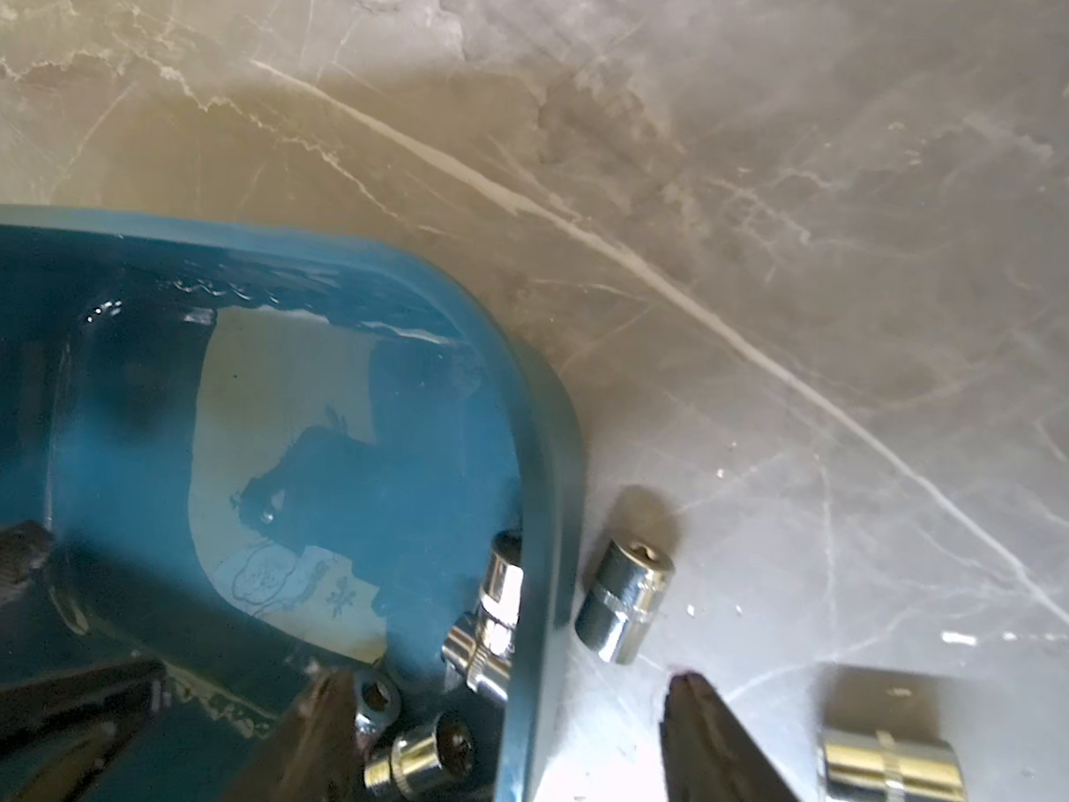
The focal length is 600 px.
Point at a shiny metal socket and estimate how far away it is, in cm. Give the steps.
Location: (635, 571)
Endpoints: (591, 587), (655, 614)
Size in pixels = sqrt((655 - 591)^2 + (614 - 587)^2) = 69 px
Actual size: about 1.6 cm
Depth = focal length * actual size / size in pixels = 600 * 1.6 / 69 = 13.9 cm
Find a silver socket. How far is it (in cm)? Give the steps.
Location: (423, 762)
Endpoints: (367, 791), (471, 737)
Size in pixels = sqrt((471 - 367)^2 + (791 - 737)^2) = 117 px
Actual size: about 3.5 cm
Depth = focal length * actual size / size in pixels = 600 * 3.5 / 117 = 17.9 cm
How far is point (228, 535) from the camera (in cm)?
21.7
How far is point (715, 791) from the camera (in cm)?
7.1
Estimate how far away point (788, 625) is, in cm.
14.8
